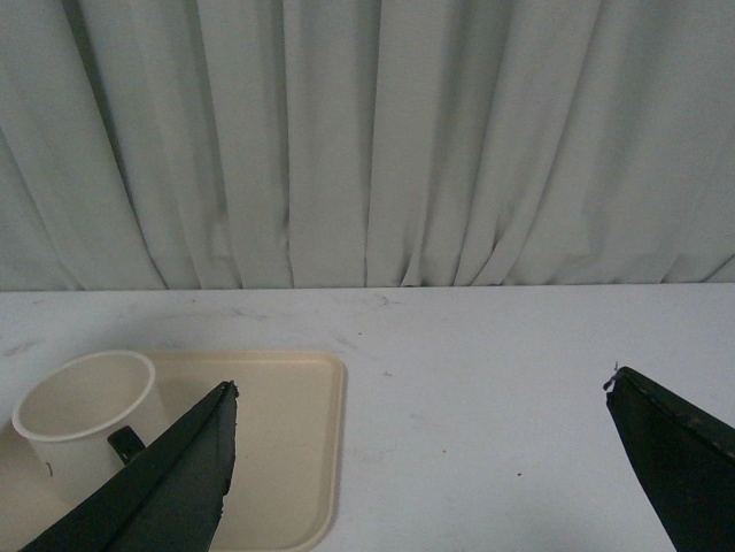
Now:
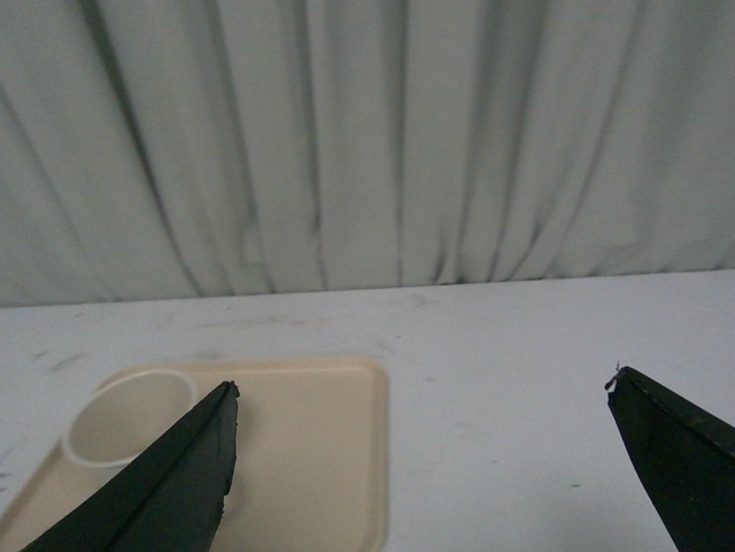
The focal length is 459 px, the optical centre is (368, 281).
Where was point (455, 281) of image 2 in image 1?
[418, 283]
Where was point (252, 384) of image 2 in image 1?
[212, 373]
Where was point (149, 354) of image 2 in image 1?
[109, 342]
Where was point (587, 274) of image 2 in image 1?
[544, 282]
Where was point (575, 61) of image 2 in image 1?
[534, 77]
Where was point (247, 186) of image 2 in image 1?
[218, 180]
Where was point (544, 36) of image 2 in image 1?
[506, 52]
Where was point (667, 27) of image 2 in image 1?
[617, 53]
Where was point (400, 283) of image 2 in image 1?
[364, 283]
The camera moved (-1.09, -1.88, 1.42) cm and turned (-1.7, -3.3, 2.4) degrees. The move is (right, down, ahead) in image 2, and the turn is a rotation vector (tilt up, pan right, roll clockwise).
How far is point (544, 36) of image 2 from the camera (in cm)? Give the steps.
Same point in image 1: (506, 52)
Lens distortion: small
With the camera's turn undone = (506, 52) rotated by (1.7, 3.3, -2.4) degrees = (527, 24)
Disparity in x = 527 - 544 = -17 px
Pixels from centre = 527 - 368 = 159 px
Depth = (focal length * move right - pixels from centre * move ahead) / disparity = (459 * (-1.09) - 159 * 1.42) / (-17) = (-500.31 - 225.78) / (-17) = -726.09 / (-17) = 42.7 cm
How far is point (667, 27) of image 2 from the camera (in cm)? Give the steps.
Same point in image 1: (617, 53)
Lens distortion: small
With the camera's turn undone = (617, 53) rotated by (1.7, 3.3, -2.4) degrees = (646, 16)
Disparity in x = 646 - 667 = -21 px
Pixels from centre = 646 - 368 = 278 px
Depth = (focal length * move right - pixels from centre * move ahead) / disparity = (459 * (-1.09) - 278 * 1.42) / (-21) = (-500.31 - 394.76) / (-21) = -895.07 / (-21) = 42.6 cm
